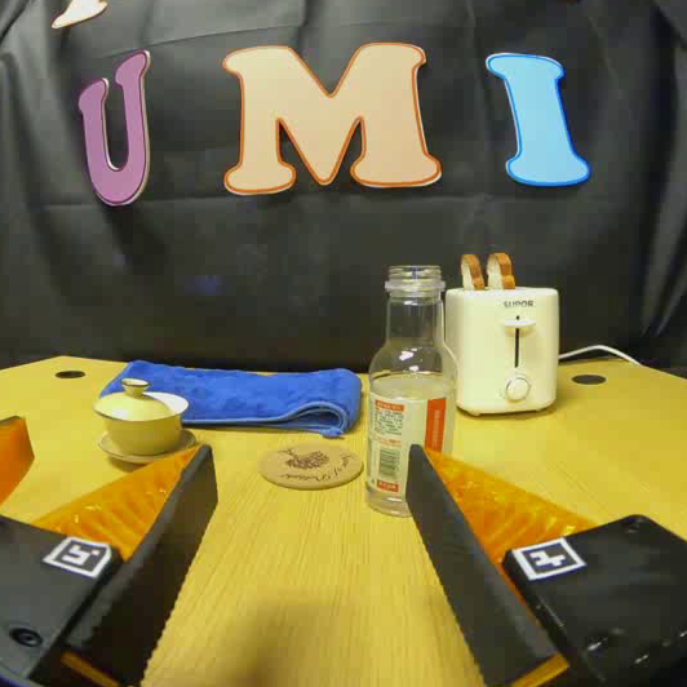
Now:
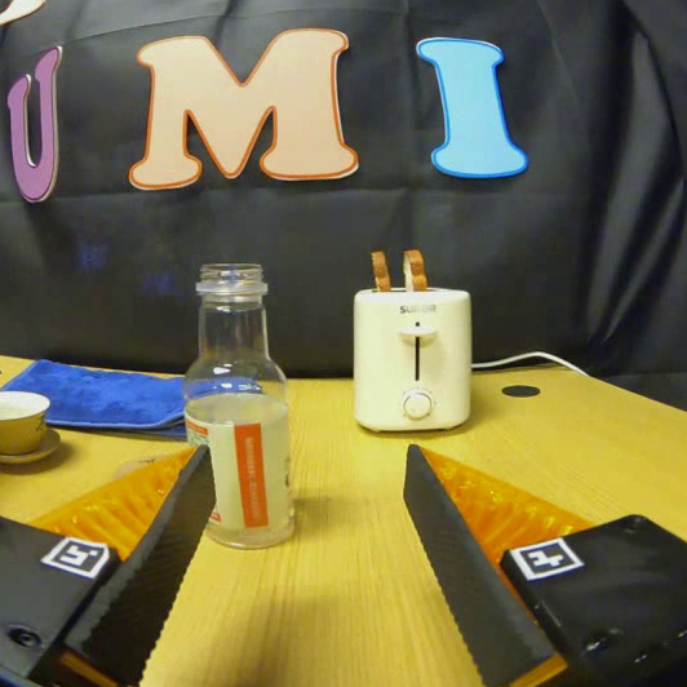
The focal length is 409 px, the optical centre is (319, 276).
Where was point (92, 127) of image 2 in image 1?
[174, 132]
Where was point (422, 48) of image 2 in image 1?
[492, 63]
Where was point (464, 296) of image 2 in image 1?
[552, 292]
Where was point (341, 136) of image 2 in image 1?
[424, 146]
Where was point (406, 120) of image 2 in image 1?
[480, 131]
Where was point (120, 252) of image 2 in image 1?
[212, 254]
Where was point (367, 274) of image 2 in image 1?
[456, 275]
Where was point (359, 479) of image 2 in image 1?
[479, 454]
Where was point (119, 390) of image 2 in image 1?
[231, 387]
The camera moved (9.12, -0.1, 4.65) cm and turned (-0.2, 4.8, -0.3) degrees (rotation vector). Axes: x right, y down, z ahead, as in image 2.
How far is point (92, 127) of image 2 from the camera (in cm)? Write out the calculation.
Same point in image 1: (174, 132)
Lens distortion: too large to triangulate
Depth by eye ≈ 61.0 cm
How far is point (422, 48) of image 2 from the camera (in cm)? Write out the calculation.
Same point in image 1: (492, 63)
Lens distortion: too large to triangulate
Depth by eye ≈ 60.6 cm
